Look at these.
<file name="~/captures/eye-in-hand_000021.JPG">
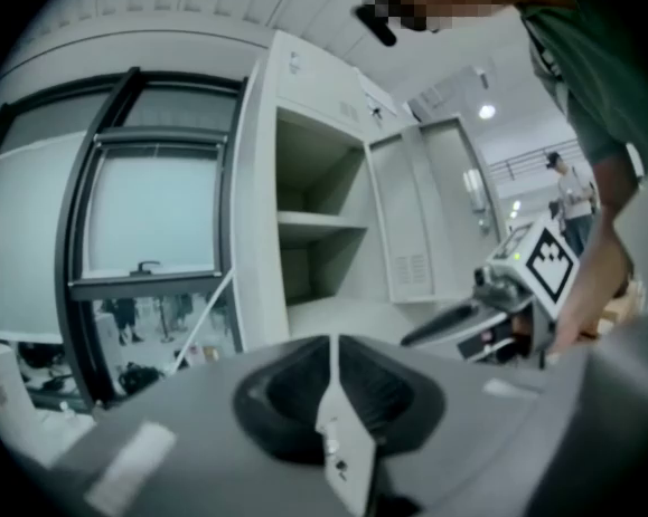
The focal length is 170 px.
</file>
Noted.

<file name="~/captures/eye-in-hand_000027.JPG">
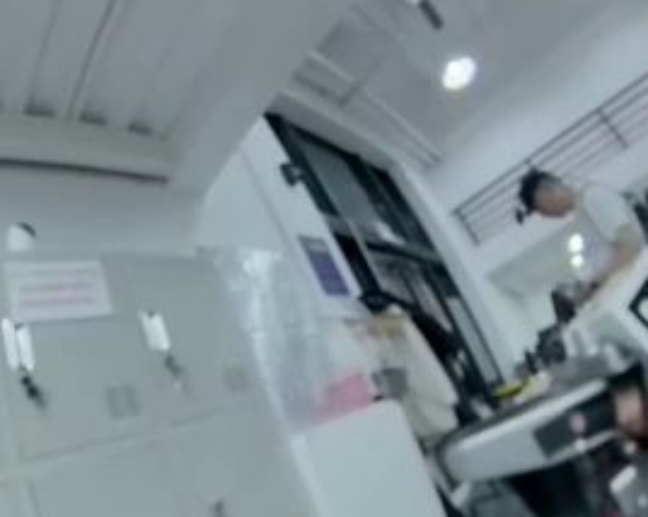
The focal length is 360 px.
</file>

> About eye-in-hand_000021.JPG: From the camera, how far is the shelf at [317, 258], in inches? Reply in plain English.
Somewhere near 25 in.
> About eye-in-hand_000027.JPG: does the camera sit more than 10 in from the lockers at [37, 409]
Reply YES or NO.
YES.
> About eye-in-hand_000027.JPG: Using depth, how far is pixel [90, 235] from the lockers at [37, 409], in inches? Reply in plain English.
That's roughly 42 in.
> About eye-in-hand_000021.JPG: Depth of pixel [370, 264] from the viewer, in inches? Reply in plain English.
Pixel [370, 264] sits about 16 in away.
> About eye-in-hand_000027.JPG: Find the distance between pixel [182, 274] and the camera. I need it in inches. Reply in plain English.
About 36 in from the camera.
